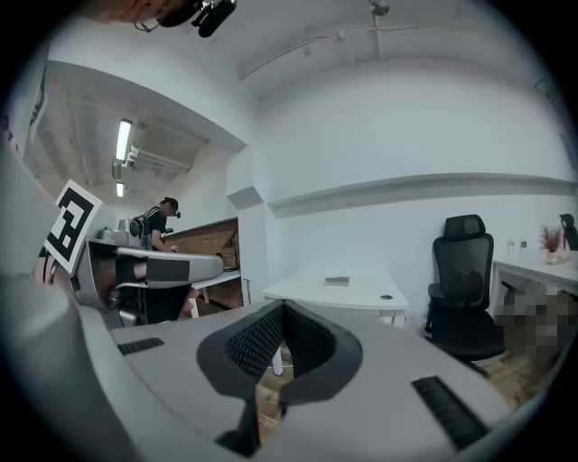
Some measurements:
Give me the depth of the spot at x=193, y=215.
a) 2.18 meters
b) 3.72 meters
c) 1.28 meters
a
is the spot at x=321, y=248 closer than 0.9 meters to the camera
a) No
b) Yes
a
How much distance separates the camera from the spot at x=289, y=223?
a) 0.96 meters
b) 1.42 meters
b
